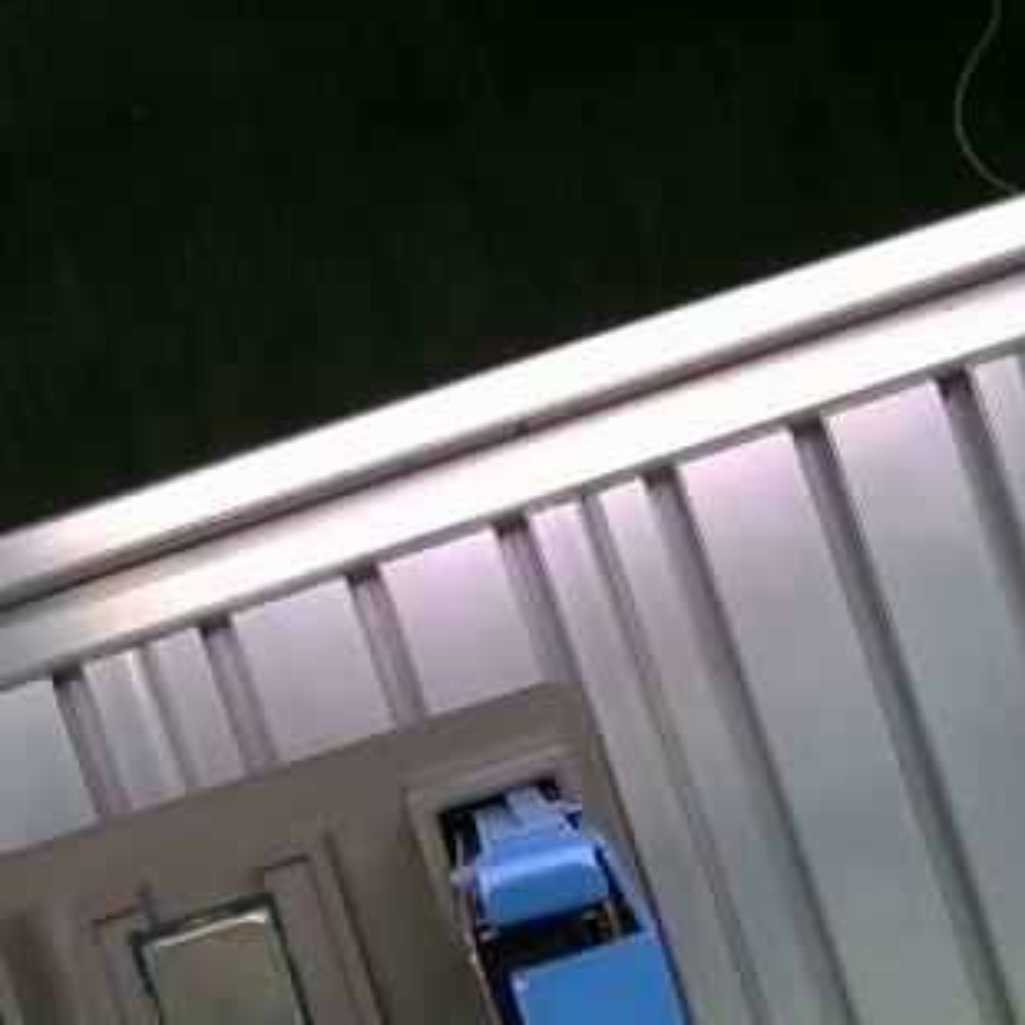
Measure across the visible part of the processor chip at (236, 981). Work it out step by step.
True size ≈ 3.3 cm
Edges: (157, 1005), (290, 965)
Apparent size = √((290 - 157)² + (1005 - 965)²) = 139 px
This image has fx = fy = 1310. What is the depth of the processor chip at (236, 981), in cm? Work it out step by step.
Depth = focal length × true size / apparent size = 1310 × 3.3 / 139 = 31.1 cm
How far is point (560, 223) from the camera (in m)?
1.124
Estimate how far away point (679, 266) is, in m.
1.126
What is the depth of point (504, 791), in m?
0.293
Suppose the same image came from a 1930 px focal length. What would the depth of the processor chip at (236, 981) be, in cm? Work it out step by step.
Depth = focal length × true size / apparent size = 1930 × 3.3 / 139 = 45.8 cm
